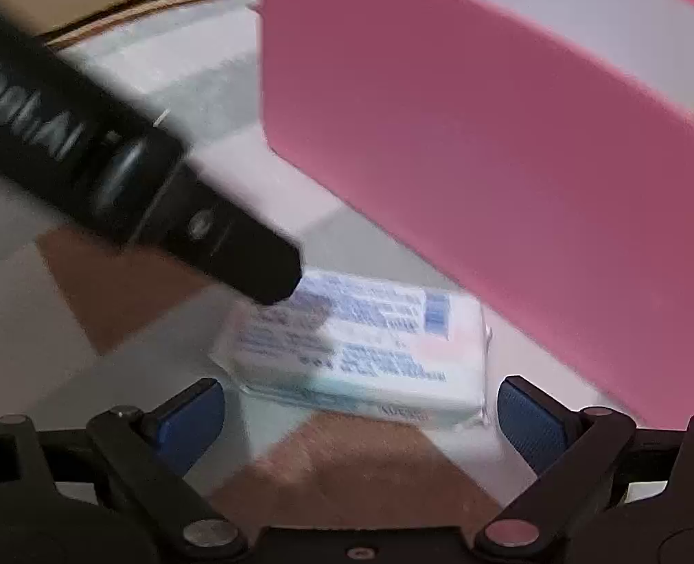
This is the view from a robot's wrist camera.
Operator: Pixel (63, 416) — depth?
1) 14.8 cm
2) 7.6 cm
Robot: 1)
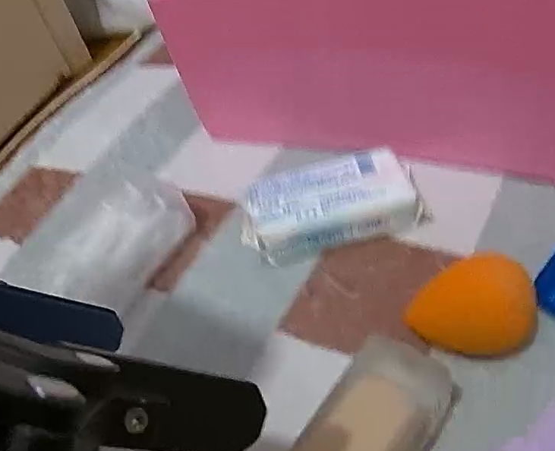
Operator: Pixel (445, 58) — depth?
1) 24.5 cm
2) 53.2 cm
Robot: 1)
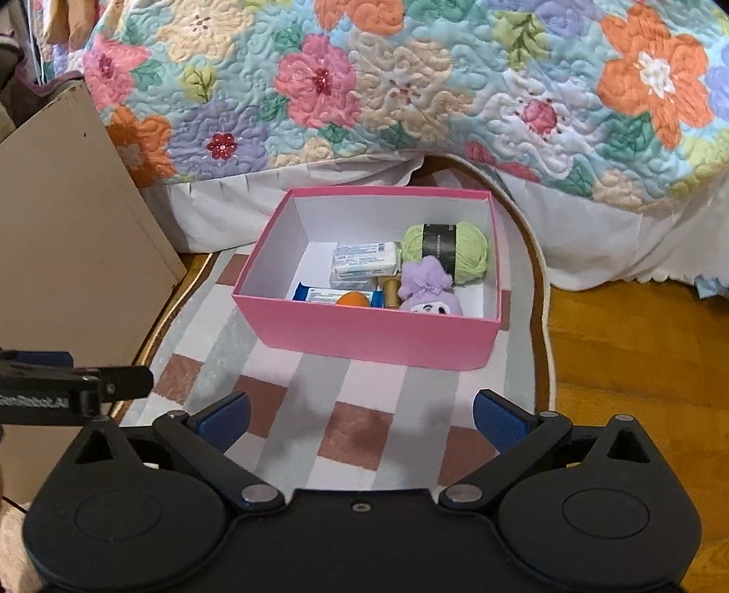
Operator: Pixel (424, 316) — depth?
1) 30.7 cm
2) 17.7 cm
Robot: 1)
